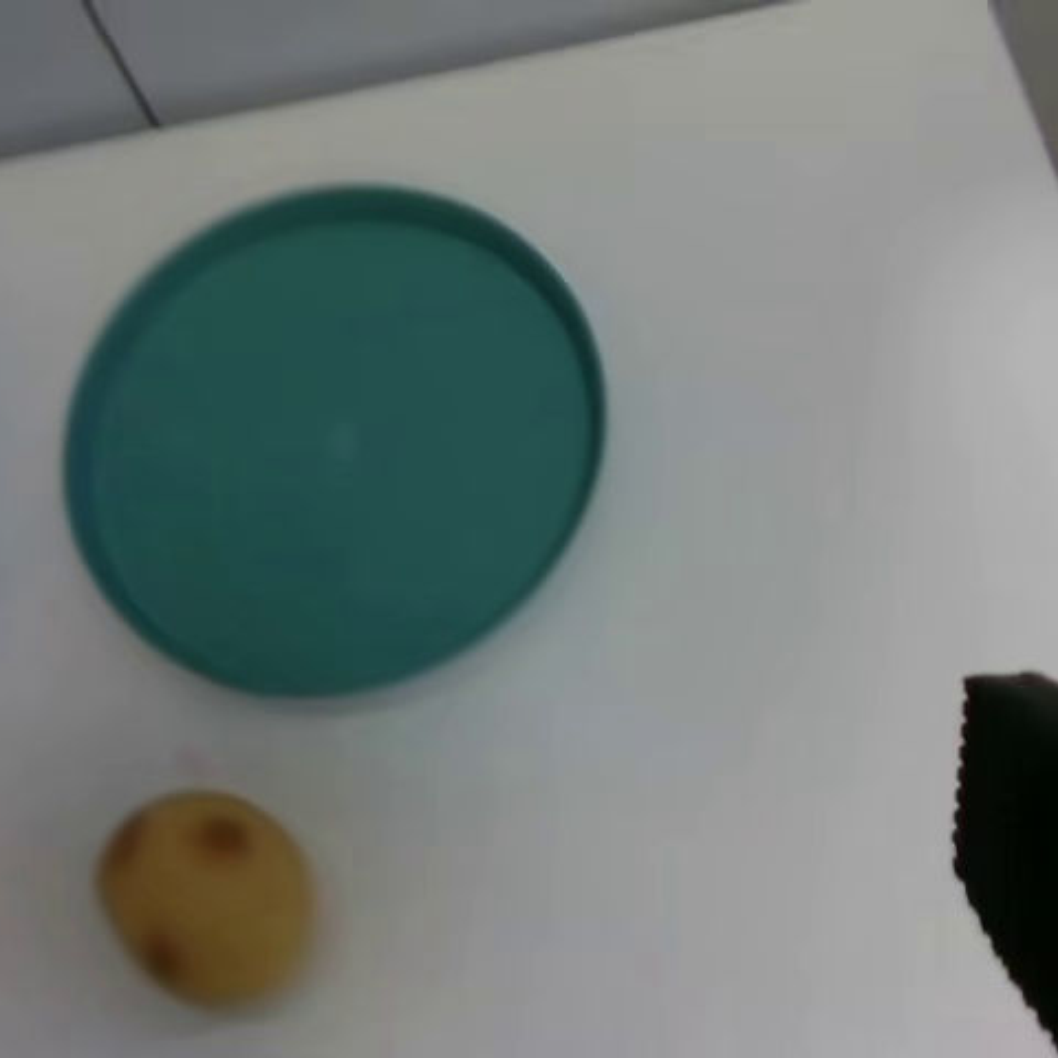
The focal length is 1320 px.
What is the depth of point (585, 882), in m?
0.44
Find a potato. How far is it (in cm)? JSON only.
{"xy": [203, 900], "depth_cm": 42.4}
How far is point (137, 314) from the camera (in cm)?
57.1
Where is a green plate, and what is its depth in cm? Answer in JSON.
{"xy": [336, 437], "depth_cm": 53.9}
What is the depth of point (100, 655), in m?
0.52
